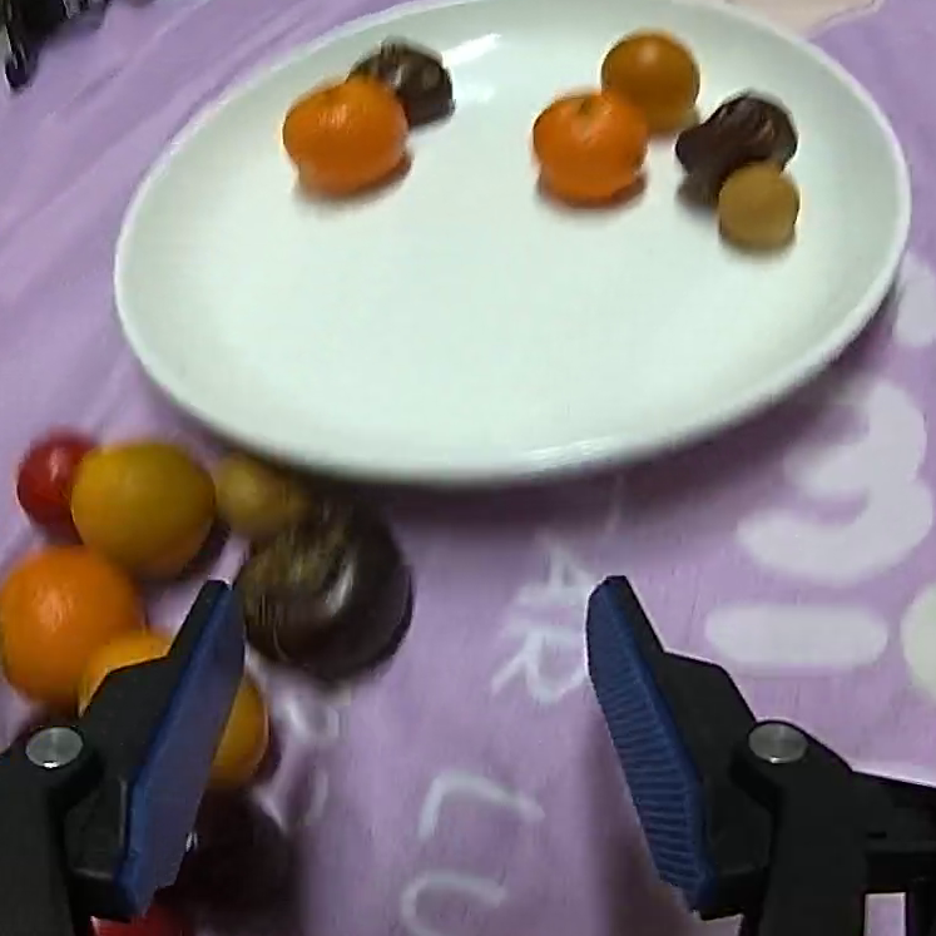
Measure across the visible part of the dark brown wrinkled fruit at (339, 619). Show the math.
Physical size: about 3.6 cm
Endpoints: (286, 530), (368, 669)
Size in the image = sqrt((368 - 286)^2 + (669 - 530)^2) = 161 px
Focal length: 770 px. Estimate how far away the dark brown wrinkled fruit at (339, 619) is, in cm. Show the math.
Depth = focal length * physical size / size in the image = 770 * 3.6 / 161 = 17.2 cm
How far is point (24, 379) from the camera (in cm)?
25.8
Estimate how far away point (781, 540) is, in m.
0.164
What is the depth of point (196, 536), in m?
0.184
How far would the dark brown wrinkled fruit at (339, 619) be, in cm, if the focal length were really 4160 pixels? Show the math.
Depth = focal length * physical size / size in the image = 4160 * 3.6 / 161 = 93.0 cm
